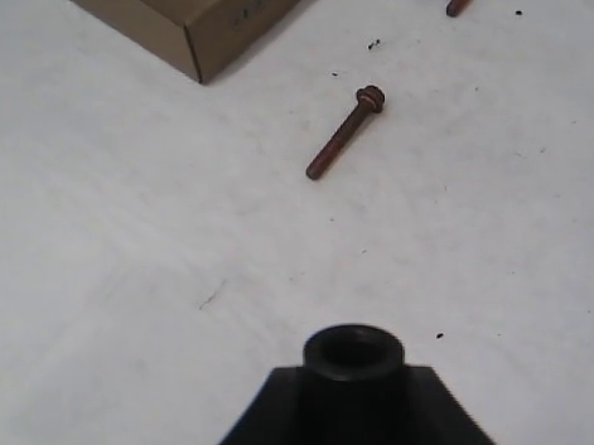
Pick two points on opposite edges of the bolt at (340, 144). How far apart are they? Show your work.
Real size ≈ 7.2 cm
Endpoints: (319, 178), (377, 88)
Size in the image = √((377 - 319)² + (178 - 88)²) = 107 px
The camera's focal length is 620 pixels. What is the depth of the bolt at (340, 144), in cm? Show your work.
Distance = focal length × real size / size in the image = 620 × 7.2 / 107 = 41.7 cm
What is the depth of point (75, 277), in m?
0.358
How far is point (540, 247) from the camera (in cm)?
36.8
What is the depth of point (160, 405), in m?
0.325
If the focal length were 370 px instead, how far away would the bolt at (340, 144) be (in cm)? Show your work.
Distance = focal length × real size / size in the image = 370 × 7.2 / 107 = 24.9 cm
